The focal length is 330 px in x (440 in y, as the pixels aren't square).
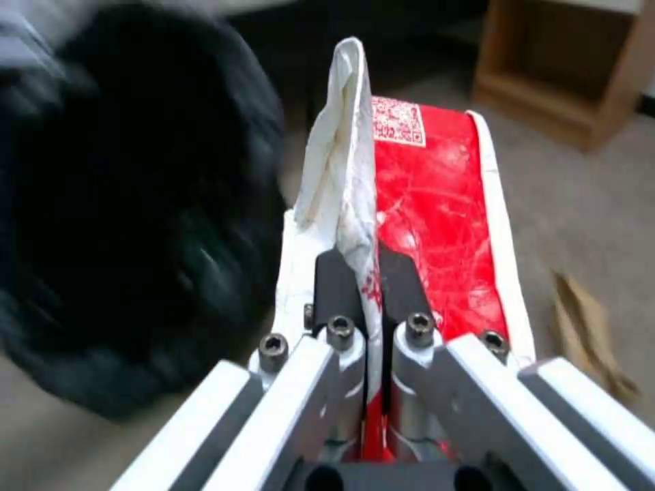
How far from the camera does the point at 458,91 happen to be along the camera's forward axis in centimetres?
121.0

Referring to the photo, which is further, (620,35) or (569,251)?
(620,35)

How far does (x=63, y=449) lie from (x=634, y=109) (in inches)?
64.15

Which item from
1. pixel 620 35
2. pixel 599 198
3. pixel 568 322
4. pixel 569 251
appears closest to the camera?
pixel 568 322

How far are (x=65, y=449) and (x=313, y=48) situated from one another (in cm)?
77.1

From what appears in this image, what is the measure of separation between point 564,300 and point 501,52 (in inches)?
36.62

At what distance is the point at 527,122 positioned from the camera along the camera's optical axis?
41.60 inches

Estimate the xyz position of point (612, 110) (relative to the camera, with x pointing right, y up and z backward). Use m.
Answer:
(0.832, 0.302, -0.970)

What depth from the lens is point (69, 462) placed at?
0.42m

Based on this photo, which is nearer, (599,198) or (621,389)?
(621,389)

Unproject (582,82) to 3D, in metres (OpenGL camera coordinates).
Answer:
(0.835, 0.408, -1.087)

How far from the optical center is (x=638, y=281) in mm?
627

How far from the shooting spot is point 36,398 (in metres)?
0.48

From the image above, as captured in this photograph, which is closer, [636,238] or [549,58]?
[636,238]

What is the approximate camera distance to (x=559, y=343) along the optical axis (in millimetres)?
507

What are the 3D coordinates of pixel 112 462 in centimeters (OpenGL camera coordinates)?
(-27.9, -20.7, -42.2)

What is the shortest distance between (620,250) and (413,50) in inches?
42.76

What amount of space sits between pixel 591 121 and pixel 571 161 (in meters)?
0.12

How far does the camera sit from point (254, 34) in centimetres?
72.5

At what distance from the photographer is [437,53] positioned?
1.48 m

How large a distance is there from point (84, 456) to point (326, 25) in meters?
0.81

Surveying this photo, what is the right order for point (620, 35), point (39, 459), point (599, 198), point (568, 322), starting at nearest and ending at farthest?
point (39, 459) < point (568, 322) < point (599, 198) < point (620, 35)

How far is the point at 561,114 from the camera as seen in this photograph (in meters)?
0.98
